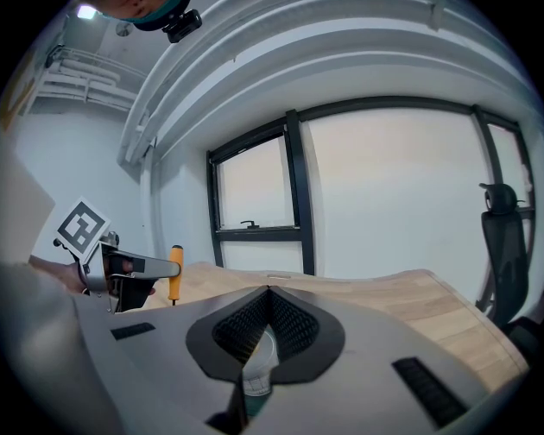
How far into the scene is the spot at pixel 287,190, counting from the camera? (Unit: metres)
0.915 m.
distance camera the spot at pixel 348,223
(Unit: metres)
0.749 m.
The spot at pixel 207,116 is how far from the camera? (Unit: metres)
0.822 m.
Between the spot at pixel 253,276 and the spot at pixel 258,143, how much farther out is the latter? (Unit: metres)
0.357 m.
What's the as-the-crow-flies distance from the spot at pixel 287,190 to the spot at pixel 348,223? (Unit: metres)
0.467 m.
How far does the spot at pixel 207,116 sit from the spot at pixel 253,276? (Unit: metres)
1.183 m.
